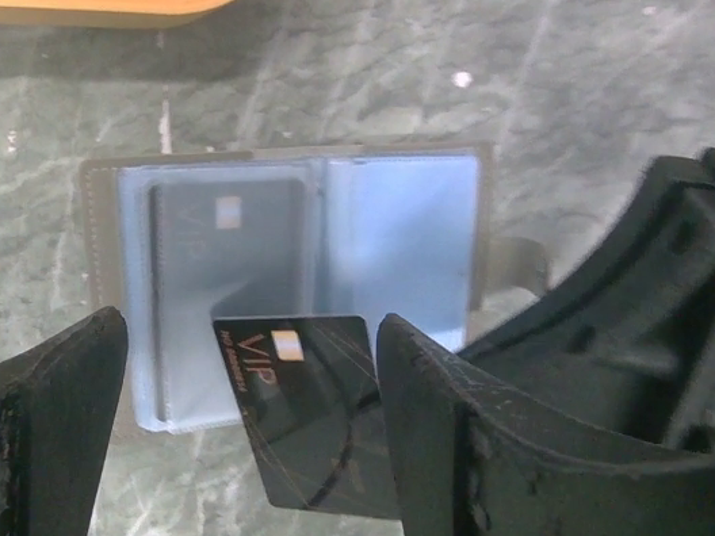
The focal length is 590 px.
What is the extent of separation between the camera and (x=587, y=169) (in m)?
0.276

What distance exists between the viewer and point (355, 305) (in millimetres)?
229

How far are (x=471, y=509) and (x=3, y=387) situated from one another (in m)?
0.071

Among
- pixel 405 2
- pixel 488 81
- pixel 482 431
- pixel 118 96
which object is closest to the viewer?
pixel 482 431

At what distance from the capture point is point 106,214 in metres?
0.185

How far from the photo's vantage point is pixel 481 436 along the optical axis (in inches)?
3.11

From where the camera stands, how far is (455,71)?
0.234 meters

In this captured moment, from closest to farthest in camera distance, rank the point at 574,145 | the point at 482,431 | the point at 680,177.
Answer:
the point at 482,431
the point at 680,177
the point at 574,145

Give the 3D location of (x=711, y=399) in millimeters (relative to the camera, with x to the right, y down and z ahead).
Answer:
(75, 28, 137)

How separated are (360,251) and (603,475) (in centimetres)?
17.5

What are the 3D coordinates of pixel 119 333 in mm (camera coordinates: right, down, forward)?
(-58, 16, 138)

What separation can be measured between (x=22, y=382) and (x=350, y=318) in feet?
0.348

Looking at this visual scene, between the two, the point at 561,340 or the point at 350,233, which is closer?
the point at 561,340

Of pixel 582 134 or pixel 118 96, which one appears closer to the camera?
pixel 118 96

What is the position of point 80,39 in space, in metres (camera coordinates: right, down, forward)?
(-0.086, -0.072, 0.170)

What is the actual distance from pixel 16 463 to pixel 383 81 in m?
0.182

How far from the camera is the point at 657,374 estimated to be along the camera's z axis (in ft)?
0.474

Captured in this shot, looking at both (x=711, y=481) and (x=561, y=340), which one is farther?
(x=561, y=340)

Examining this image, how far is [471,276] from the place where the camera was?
24.9 cm

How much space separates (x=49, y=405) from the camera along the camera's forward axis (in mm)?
92

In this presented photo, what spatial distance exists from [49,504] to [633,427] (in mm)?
138

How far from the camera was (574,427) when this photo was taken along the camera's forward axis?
8.5 cm

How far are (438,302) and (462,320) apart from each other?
0.016 m
